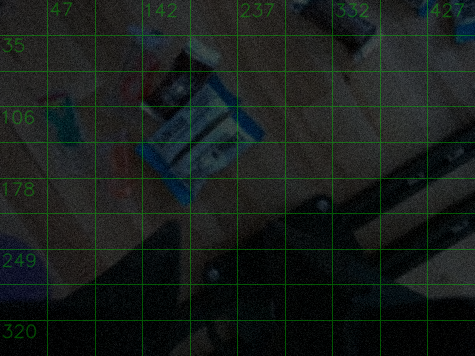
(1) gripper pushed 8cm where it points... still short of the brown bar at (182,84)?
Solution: yes
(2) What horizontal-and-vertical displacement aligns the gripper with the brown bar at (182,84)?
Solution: left by 2.3cm, up by 3.4cm
